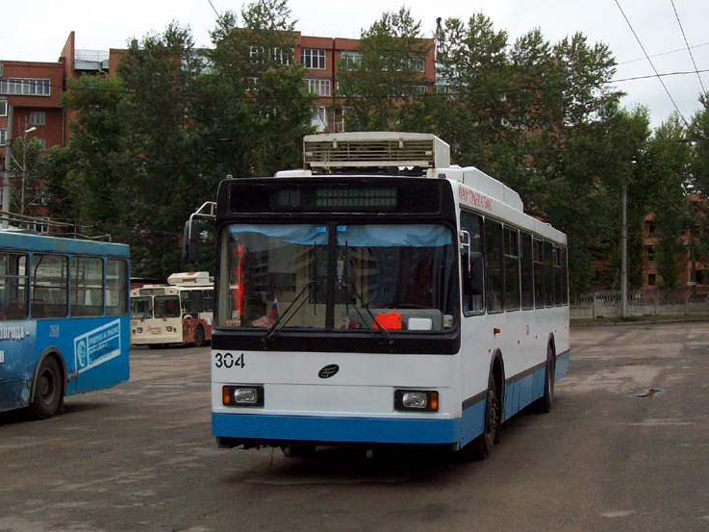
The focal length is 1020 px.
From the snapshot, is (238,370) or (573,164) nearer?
(238,370)

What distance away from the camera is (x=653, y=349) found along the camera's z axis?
104ft

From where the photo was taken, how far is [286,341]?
353 inches

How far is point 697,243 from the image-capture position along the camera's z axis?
67857 millimetres

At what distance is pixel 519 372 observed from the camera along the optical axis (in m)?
12.5

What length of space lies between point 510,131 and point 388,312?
55.3 meters

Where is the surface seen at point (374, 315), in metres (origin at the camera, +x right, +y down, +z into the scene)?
(0.18, 0.42, 8.89)

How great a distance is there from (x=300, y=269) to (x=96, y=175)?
54.4 m

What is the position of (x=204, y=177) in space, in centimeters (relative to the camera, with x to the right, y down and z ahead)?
(-764, -452, 5244)

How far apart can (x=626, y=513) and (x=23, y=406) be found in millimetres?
9705

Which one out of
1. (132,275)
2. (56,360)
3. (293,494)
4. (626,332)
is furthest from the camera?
(132,275)

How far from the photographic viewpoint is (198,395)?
19148 mm

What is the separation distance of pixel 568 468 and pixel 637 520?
242 centimetres

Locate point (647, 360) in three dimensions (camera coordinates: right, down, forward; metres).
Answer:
(7.79, 2.50, 26.90)

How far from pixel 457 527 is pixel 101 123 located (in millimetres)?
55828

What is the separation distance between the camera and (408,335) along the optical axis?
878 cm

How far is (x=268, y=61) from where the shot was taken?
5553 centimetres

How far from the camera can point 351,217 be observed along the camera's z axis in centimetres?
903

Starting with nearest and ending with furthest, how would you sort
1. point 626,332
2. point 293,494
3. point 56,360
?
point 293,494, point 56,360, point 626,332

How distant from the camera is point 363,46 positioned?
2398 inches

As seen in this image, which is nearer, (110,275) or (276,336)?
(276,336)

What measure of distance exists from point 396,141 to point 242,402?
14.3 feet
